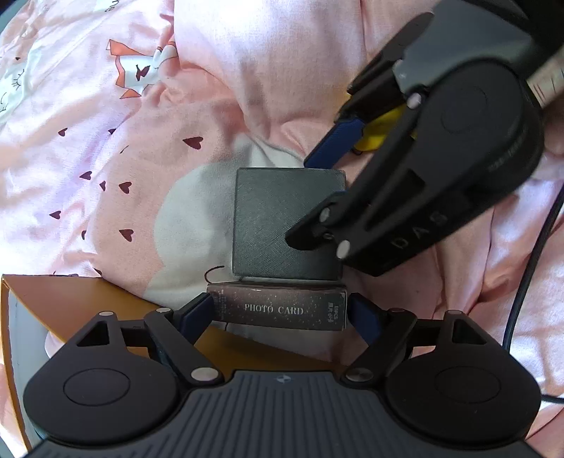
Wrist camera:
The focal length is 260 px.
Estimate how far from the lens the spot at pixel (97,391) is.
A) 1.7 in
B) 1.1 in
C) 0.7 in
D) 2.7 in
A)

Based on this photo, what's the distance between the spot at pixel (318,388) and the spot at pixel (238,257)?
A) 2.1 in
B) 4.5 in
B)

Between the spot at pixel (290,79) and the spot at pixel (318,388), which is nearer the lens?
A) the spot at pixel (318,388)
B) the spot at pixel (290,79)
A)

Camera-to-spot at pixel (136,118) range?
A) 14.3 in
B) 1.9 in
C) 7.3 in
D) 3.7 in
C)

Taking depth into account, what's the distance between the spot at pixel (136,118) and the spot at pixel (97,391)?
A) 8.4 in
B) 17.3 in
A)

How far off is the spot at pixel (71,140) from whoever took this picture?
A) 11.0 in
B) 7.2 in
B)

